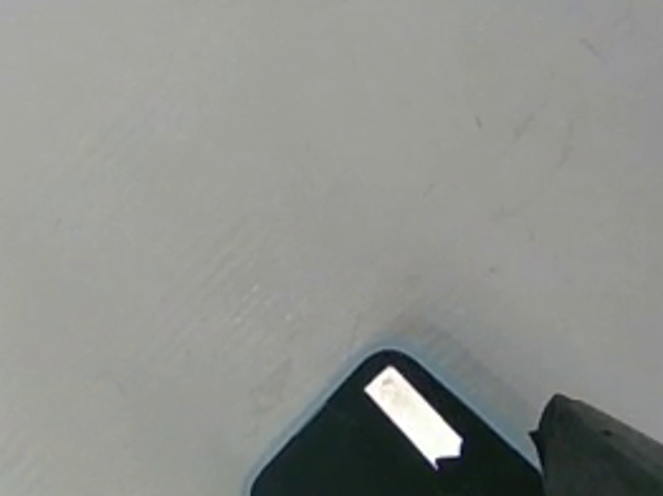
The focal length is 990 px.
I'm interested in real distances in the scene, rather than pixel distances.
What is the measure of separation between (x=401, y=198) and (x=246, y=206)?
2.01 inches

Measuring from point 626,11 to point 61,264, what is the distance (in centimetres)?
20.4

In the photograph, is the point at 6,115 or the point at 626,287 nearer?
the point at 626,287

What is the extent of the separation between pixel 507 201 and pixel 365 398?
7.8cm

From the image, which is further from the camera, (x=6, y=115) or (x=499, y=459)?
(x=6, y=115)

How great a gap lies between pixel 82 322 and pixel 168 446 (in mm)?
52

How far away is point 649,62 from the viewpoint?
32.4cm

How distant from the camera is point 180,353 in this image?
32.1 centimetres

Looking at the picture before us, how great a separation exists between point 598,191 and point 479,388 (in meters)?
0.072

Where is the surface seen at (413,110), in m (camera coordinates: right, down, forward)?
(0.026, -0.045, 0.331)

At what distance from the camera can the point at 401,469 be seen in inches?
11.51

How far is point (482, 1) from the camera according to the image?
13.26 inches

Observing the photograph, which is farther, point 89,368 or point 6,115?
point 6,115

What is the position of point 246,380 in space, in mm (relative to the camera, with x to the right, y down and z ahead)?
(-28, 43, 316)

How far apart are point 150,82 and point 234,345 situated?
0.325 feet

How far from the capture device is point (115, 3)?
1.168 feet

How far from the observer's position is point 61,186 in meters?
0.342

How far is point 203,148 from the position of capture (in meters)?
0.338

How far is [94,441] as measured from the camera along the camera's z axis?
318mm

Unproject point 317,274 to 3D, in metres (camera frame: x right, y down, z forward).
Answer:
(-0.005, 0.009, 0.321)

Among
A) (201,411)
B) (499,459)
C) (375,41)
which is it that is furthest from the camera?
(375,41)

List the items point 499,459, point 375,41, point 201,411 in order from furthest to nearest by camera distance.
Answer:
point 375,41 → point 201,411 → point 499,459

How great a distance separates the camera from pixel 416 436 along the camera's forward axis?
294mm
